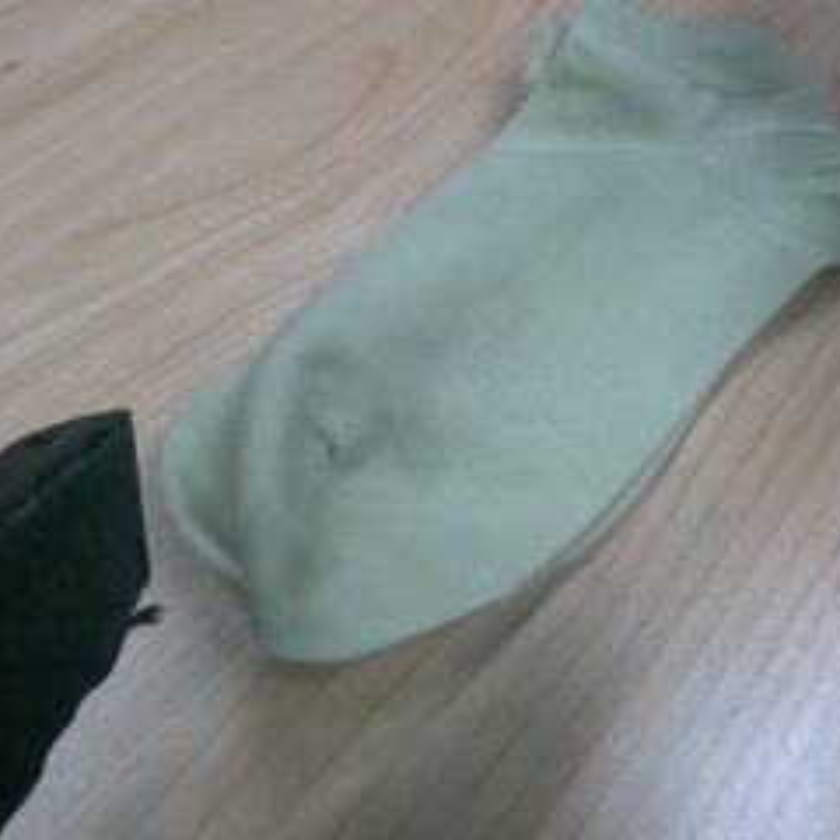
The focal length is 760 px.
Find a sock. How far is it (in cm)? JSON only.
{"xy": [439, 435], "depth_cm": 14.2}
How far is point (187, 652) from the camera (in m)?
0.130
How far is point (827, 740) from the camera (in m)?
0.131
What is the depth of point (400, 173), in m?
0.186
